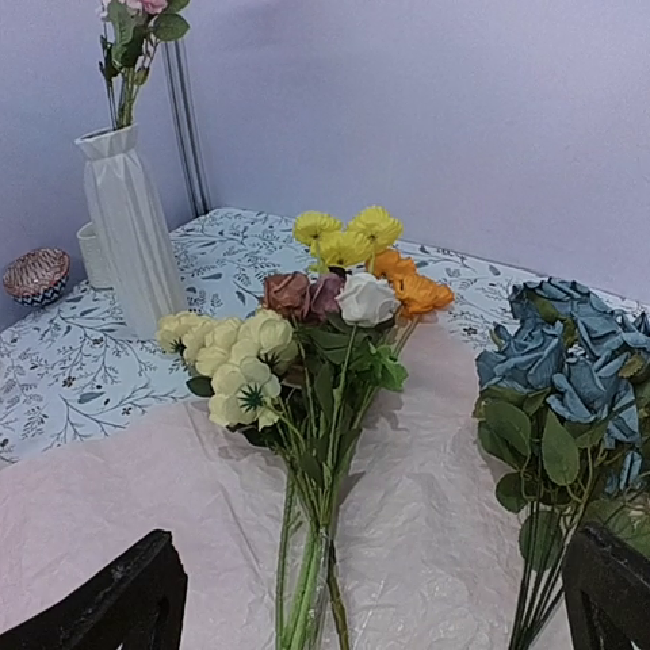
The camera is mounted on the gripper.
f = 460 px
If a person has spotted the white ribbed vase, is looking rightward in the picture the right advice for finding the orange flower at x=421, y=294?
yes

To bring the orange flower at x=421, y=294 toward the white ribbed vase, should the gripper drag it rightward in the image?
no

